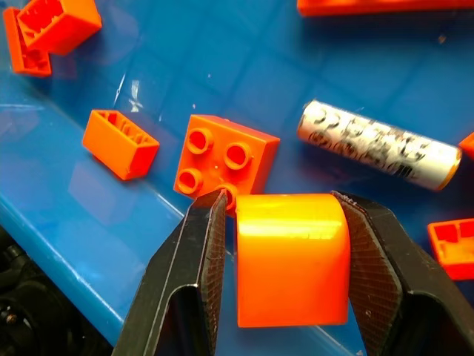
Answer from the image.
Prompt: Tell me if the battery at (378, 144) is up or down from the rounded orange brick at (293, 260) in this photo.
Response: up

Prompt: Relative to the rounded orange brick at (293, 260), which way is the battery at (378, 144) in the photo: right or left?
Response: right

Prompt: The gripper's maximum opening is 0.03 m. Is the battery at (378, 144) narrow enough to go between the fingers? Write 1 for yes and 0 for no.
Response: 1

